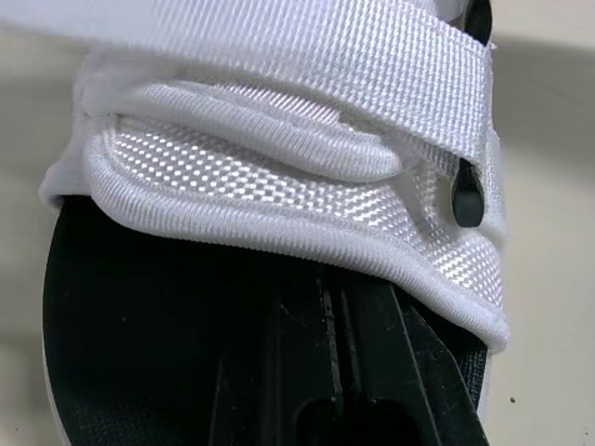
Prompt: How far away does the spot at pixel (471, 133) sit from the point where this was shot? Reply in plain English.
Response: The depth of the spot at pixel (471, 133) is 0.077 meters.

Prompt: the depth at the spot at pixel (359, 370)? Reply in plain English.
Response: From where the picture was taken, the spot at pixel (359, 370) is about 0.061 meters away.

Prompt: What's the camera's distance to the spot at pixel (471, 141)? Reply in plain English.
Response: From the viewpoint of this photo, the spot at pixel (471, 141) is 0.076 meters away.

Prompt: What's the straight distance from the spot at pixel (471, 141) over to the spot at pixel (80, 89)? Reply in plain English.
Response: The 3D distance between the spot at pixel (471, 141) and the spot at pixel (80, 89) comes to 0.064 meters.

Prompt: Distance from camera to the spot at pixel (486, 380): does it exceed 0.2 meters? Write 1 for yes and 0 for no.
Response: 0

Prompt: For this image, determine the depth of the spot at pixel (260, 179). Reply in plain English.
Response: The camera depth at the spot at pixel (260, 179) is 0.070 meters.

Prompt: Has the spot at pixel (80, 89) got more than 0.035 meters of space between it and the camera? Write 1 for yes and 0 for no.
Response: 1

